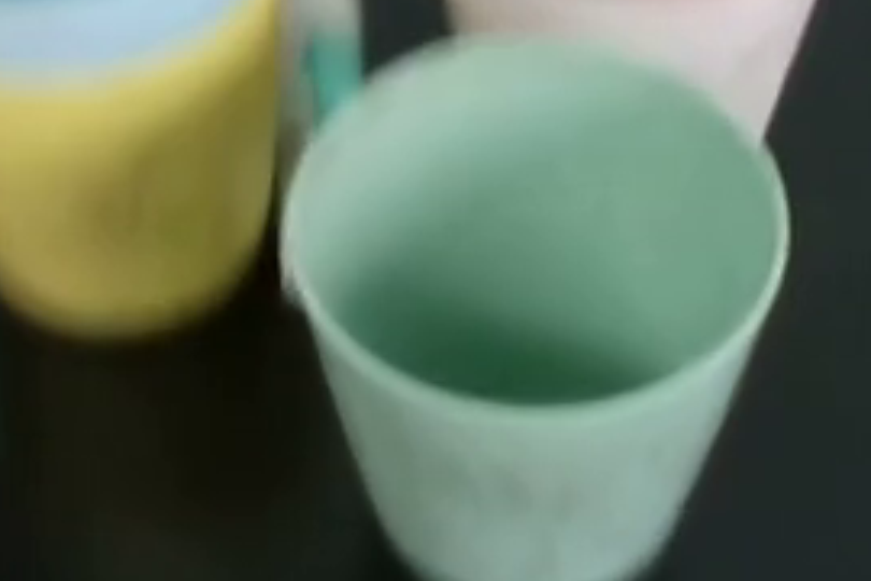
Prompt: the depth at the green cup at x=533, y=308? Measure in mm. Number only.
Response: 382

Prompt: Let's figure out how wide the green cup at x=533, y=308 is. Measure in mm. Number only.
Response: 79

